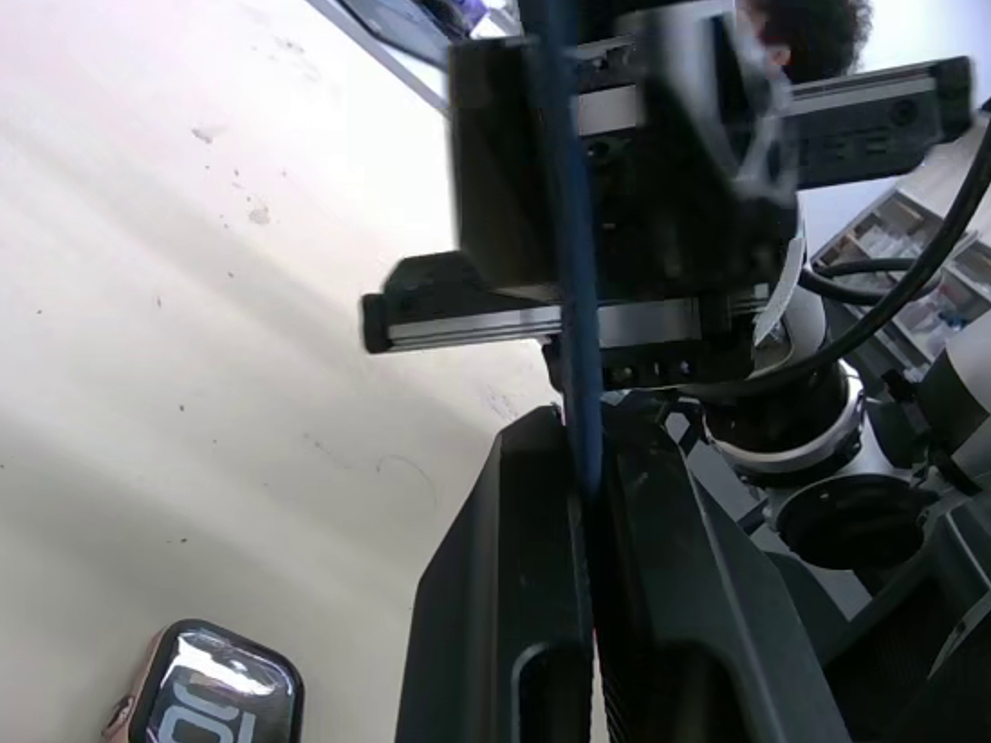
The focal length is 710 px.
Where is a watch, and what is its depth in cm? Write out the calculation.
Location: (208, 724)
Edge pixels: (114, 710), (300, 710)
Size in the image = 300 - 114 = 186 px
Real size ~ 3.7 cm
Depth = focal length * real size / size in the image = 710 * 3.7 / 186 = 14.1 cm
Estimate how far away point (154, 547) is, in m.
0.169
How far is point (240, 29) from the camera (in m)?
0.423
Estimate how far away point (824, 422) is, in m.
0.273
